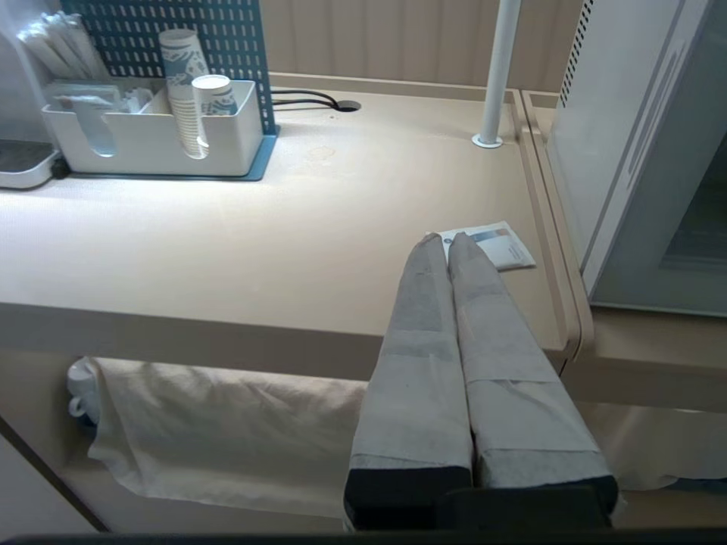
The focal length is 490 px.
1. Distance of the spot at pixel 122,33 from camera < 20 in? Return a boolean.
false
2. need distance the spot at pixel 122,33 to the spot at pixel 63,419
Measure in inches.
26.7
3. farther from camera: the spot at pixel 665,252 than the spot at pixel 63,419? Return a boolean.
false
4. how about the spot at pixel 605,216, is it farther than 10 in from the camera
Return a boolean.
true
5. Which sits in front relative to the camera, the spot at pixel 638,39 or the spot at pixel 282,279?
spot at pixel 638,39
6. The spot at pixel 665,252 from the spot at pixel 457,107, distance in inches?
23.8
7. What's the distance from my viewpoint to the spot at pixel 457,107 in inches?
39.5
